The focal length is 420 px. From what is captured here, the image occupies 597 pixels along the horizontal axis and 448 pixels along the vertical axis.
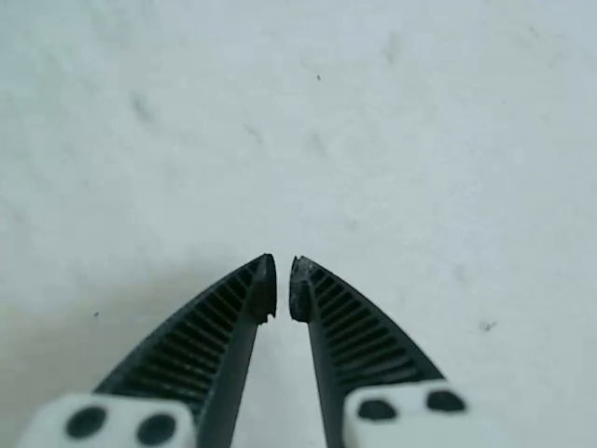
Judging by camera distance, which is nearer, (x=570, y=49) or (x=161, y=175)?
(x=161, y=175)

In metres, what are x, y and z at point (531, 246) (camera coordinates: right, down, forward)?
(0.098, 0.012, 0.175)

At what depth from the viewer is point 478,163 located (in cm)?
17.6

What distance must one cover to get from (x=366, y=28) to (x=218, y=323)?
0.441 ft

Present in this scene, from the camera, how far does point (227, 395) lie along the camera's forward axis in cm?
9.3

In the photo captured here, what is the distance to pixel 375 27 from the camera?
17.6 centimetres

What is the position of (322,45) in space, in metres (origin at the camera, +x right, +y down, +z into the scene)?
(0.011, -0.069, 0.169)

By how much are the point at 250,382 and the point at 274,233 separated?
0.05m

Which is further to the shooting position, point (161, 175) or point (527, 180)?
point (527, 180)

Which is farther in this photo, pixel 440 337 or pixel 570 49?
pixel 570 49

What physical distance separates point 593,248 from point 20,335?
0.22 m

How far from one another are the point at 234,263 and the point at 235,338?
1.91 inches

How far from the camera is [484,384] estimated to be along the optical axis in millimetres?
161

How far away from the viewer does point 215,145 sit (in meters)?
0.15

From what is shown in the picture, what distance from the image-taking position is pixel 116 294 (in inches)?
5.42

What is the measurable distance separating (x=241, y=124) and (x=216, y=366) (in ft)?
0.31

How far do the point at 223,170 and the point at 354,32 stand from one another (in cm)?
8.0

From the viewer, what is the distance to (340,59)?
17.0 centimetres

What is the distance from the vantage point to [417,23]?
0.591 ft

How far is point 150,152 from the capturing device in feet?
0.48

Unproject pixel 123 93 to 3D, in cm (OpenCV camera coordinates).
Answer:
(-6.0, -4.4, 14.9)
